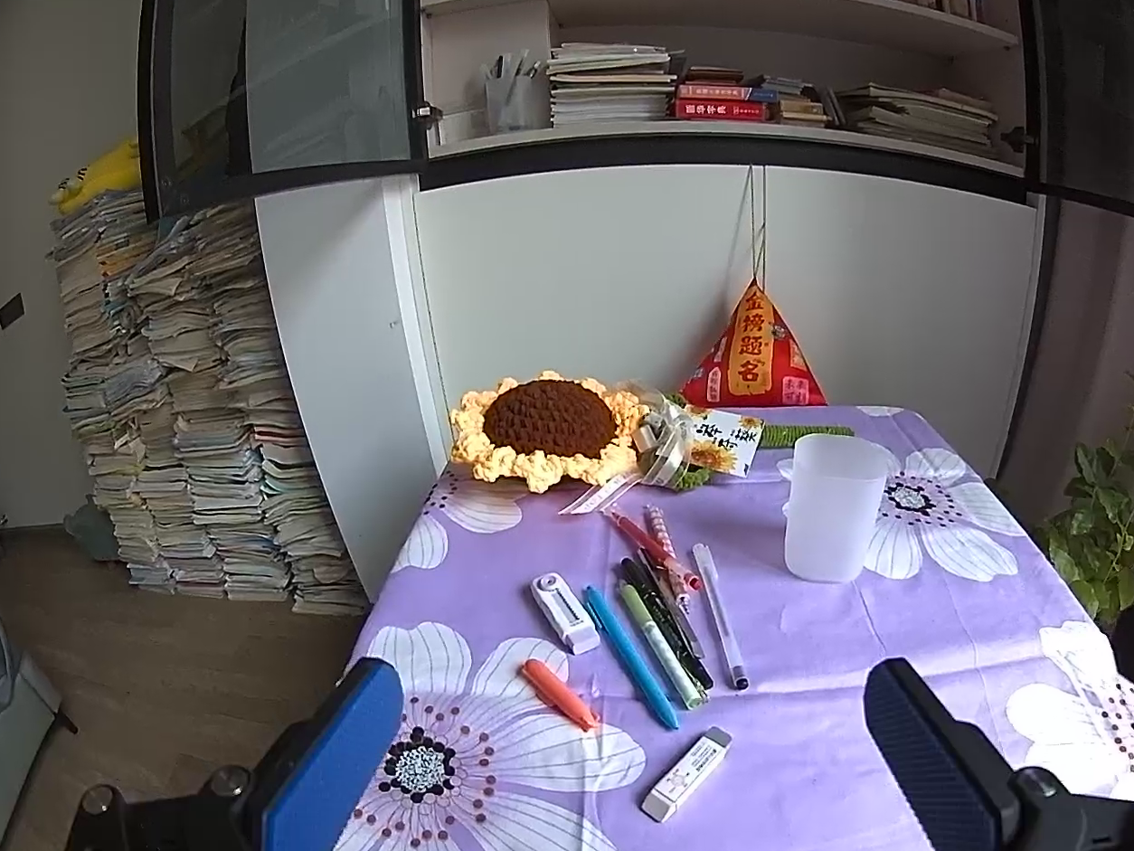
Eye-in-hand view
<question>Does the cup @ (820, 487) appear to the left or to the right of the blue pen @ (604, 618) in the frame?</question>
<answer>Right</answer>
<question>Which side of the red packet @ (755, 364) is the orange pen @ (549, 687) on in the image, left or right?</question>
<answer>Left</answer>
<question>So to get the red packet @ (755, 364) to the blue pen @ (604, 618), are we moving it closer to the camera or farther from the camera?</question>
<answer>Closer</answer>
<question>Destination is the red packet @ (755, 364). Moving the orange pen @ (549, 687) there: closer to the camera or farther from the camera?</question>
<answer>Farther</answer>
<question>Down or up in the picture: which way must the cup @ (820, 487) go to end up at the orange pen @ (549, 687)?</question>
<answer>Down</answer>
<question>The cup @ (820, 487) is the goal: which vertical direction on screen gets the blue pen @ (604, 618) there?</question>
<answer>Up</answer>
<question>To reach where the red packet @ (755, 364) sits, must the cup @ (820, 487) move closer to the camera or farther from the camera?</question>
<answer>Farther</answer>
